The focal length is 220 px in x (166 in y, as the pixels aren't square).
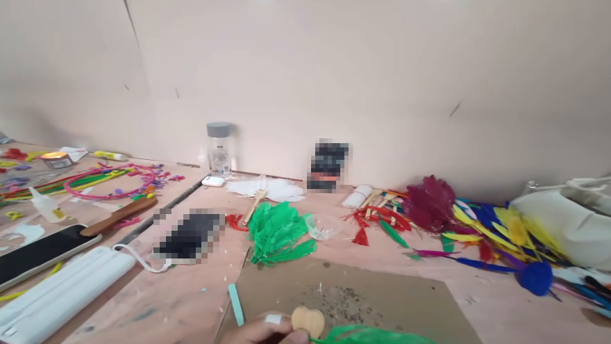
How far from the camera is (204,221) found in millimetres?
422

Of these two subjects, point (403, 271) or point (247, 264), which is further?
point (403, 271)

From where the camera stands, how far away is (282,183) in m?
0.621

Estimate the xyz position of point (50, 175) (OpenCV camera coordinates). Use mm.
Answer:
(-727, 6, 518)

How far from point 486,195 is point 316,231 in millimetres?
472

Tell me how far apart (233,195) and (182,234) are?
0.609 ft

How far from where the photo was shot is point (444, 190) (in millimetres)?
590

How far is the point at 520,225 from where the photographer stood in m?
0.531

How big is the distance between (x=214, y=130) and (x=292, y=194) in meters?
0.290

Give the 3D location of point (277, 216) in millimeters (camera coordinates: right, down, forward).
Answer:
(-56, 118, 436)

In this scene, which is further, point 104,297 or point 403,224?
point 403,224

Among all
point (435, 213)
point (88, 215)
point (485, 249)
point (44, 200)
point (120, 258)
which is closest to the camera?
point (120, 258)

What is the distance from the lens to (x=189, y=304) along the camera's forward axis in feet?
0.808

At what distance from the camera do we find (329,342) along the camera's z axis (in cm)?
17.1

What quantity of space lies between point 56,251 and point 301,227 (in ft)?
1.818

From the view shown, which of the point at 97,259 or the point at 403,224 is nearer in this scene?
the point at 97,259

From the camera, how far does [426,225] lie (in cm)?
52.3

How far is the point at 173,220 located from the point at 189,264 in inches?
5.89

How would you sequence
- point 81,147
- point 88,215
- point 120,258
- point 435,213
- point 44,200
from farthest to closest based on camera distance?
point 81,147 > point 435,213 > point 88,215 > point 44,200 > point 120,258

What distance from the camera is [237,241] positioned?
381 millimetres

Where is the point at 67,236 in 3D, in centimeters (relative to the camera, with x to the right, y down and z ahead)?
(-53.7, 18.9, 39.4)

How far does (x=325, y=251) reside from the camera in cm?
39.5

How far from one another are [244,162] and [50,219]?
46.8 centimetres
